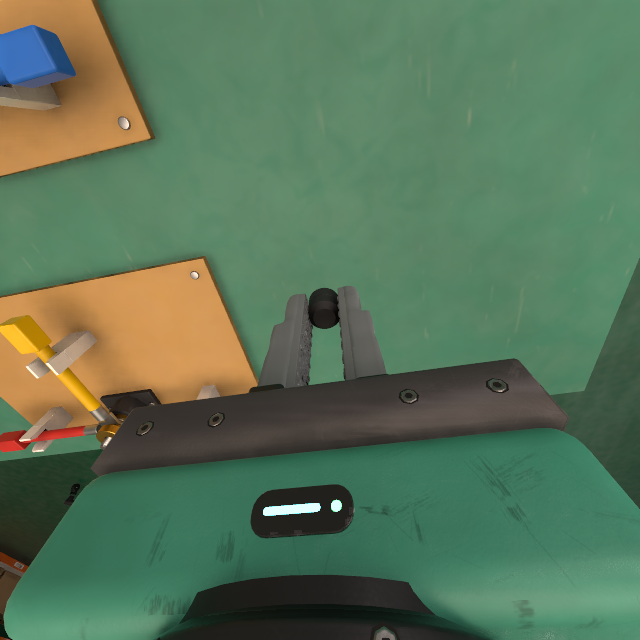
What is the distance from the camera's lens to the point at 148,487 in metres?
0.06

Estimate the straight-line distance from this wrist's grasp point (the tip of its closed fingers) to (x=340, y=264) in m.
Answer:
0.13

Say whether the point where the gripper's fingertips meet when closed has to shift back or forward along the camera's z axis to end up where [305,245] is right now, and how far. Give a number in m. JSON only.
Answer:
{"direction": "forward", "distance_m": 0.112}

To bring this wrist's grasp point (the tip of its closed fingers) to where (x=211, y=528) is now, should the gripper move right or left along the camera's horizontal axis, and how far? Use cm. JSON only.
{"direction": "left", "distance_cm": 2.3}

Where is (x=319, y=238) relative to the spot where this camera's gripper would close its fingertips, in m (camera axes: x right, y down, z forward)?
(-0.003, -0.070, 0.108)

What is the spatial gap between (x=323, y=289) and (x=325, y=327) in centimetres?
2.2

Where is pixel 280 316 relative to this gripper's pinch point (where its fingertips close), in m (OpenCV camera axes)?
(-0.047, 0.005, 0.155)

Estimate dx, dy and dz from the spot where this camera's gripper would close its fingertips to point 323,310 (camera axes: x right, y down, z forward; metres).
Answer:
(-0.001, 0.004, -0.016)

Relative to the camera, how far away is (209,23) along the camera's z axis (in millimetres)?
195

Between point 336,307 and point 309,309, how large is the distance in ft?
0.05

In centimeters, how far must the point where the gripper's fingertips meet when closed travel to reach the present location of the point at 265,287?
15.1

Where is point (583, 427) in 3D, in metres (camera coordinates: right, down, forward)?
(1.596, 0.651, 1.716)

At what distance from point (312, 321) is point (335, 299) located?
0.02 m

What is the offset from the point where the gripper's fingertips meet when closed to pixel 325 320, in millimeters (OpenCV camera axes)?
(0, 9, -13)

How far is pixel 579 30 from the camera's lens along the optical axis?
195mm

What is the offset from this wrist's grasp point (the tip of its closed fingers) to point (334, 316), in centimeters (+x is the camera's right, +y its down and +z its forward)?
(0.5, 0.7, -1.4)

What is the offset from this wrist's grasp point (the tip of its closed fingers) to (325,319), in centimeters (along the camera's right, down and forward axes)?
(0.0, 0.8, -1.3)

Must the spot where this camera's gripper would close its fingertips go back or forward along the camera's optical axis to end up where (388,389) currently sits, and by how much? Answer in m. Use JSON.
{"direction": "back", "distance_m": 0.092}

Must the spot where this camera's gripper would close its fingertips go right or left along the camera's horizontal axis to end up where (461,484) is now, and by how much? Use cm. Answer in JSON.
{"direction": "right", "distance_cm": 2.3}

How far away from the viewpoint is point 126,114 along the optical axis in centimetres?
21.6
